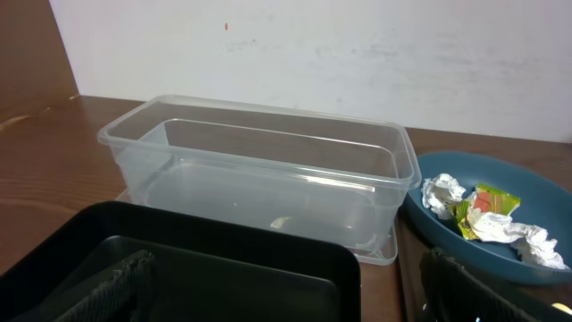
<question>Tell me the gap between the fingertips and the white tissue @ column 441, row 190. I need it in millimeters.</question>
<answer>My estimate: 328 millimetres.</answer>
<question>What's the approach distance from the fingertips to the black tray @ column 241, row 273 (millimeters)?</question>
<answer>About 135 millimetres, forward only.</answer>
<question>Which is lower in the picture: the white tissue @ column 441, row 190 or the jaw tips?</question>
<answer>The jaw tips are lower in the picture.</answer>
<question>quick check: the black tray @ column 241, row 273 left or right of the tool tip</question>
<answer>For the black tray @ column 241, row 273, it's left.</answer>
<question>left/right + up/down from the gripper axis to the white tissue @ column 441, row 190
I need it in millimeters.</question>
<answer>In gripper coordinates, pointing the fingers straight at the white tissue @ column 441, row 190 calls for a shift of 192 millimetres to the right and 119 millimetres down.</answer>
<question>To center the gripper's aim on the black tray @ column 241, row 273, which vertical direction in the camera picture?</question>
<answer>Head down to aim at the black tray @ column 241, row 273.</answer>
